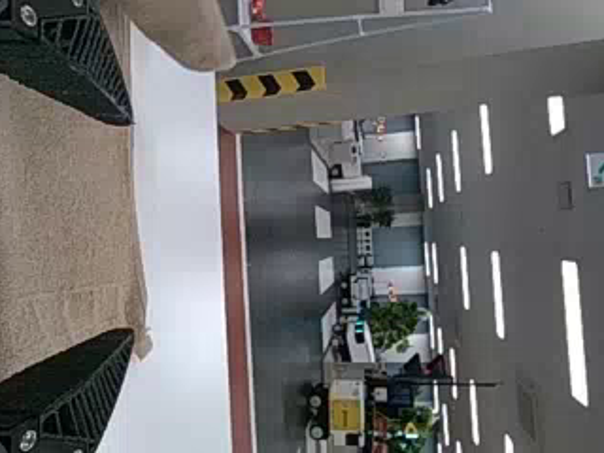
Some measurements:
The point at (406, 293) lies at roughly 10.25 m from the camera.
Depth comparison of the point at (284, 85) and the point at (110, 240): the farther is the point at (284, 85).
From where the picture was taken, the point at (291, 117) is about 2.71 m away.
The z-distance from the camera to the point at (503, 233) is 5.65 m.
